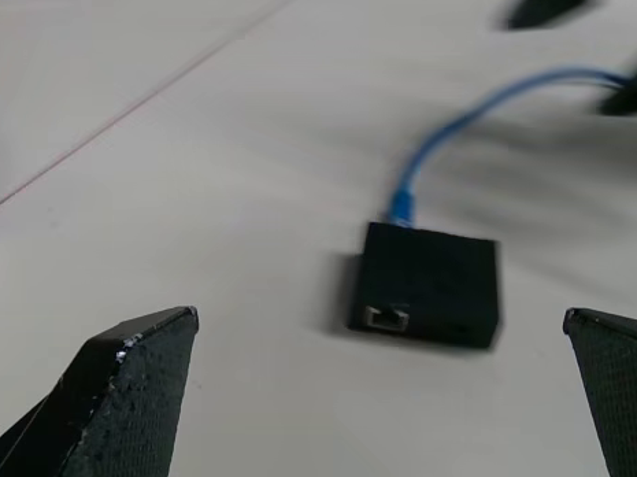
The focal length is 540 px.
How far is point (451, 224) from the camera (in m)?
0.24
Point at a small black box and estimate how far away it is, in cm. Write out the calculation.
Pixel: (425, 287)
Endpoints: (358, 274), (497, 298)
Span in pixels = √((497 − 358)² + (298 − 274)²) = 141 px
Actual span ≈ 5.0 cm
Depth = focal length × actual span / span in pixels = 540 × 5.0 / 141 = 19.1 cm
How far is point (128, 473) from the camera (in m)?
0.07
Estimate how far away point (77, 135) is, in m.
0.27
